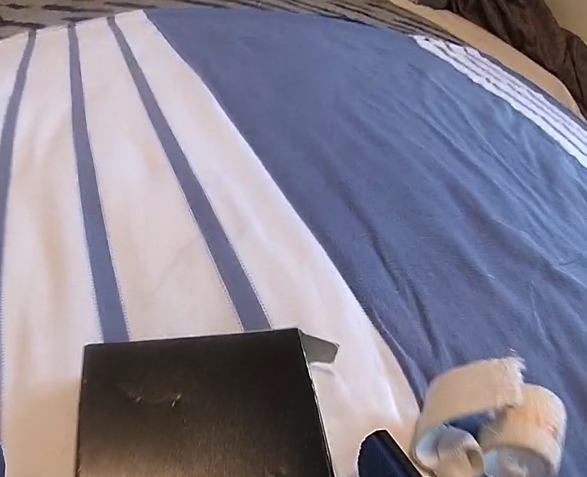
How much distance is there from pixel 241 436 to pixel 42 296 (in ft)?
0.357

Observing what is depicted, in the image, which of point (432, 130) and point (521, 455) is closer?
point (521, 455)

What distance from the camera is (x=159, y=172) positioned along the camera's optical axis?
23.6cm

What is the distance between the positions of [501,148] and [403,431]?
1.105ft

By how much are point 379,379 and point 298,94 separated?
0.851ft

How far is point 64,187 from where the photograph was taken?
217 millimetres

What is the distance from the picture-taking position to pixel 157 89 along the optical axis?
325mm

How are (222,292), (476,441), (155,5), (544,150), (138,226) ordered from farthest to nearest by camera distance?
(155,5) > (544,150) > (138,226) > (222,292) > (476,441)

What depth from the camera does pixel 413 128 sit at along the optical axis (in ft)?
1.154

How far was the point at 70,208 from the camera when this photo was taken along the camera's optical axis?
0.672ft

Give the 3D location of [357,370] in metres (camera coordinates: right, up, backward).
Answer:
(0.026, -0.048, -0.161)

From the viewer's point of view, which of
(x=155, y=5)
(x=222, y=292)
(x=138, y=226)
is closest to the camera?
(x=222, y=292)

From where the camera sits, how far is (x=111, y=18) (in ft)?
1.673

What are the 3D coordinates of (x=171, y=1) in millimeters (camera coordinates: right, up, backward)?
(-173, 402, -638)

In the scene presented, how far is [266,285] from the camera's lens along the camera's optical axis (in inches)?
7.25

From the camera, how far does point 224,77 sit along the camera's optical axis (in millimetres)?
360

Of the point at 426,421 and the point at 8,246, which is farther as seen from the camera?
the point at 8,246

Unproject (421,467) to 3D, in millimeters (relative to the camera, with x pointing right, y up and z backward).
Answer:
(49, -76, -135)

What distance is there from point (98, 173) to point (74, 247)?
0.061m

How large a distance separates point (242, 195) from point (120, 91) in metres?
0.169

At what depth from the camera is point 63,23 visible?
0.521 metres

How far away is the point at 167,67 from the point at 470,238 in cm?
28.6
